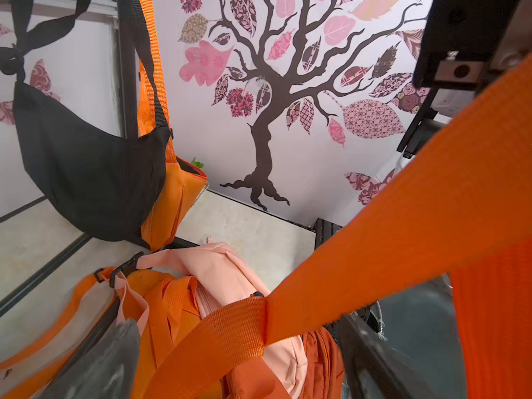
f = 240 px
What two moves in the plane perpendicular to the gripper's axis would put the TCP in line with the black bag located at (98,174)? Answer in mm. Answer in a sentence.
Aligning the claw with the black bag located at (98,174) in the gripper frame takes 233mm to the left and 58mm down.
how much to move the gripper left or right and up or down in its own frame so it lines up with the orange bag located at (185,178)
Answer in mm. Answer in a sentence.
It's 96mm to the left and 84mm down in the gripper's frame.
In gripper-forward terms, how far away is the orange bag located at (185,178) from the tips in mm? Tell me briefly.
360mm from the fingertips.
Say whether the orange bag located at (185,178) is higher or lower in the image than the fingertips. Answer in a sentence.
The orange bag located at (185,178) is higher in the image.
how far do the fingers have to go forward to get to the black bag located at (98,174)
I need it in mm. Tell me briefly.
Roughly 313mm.
